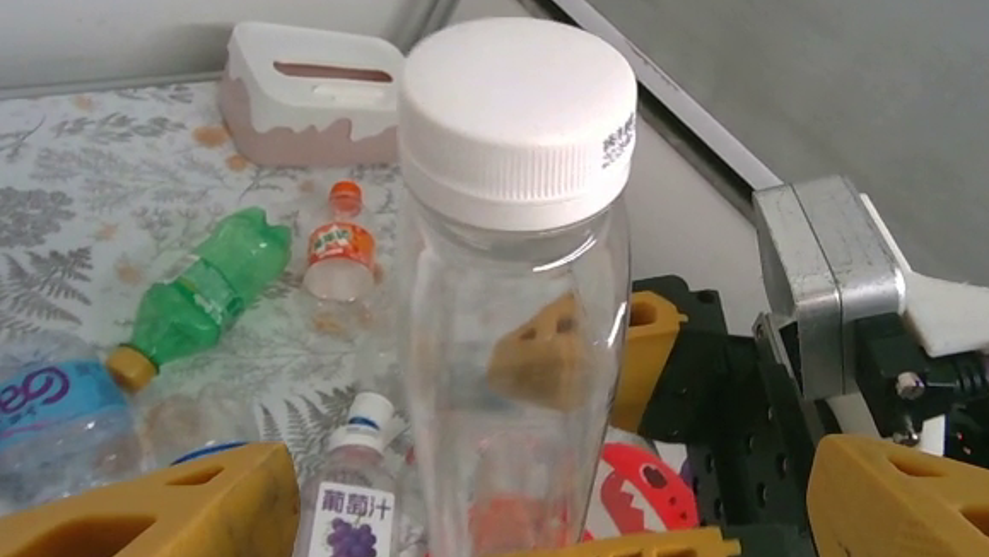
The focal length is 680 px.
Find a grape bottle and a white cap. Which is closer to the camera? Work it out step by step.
Grape bottle: pixel (351, 530), depth ≈ 42.9 cm
White cap: pixel (516, 111), depth ≈ 10.0 cm
Compare the depths: 10.0 < 42.9
Closer: white cap
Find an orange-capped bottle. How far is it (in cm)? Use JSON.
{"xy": [342, 250], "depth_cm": 56.3}
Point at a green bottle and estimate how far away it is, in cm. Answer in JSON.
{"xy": [205, 291], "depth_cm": 47.5}
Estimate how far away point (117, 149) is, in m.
0.584
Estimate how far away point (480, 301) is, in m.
0.120
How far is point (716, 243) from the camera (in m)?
0.848
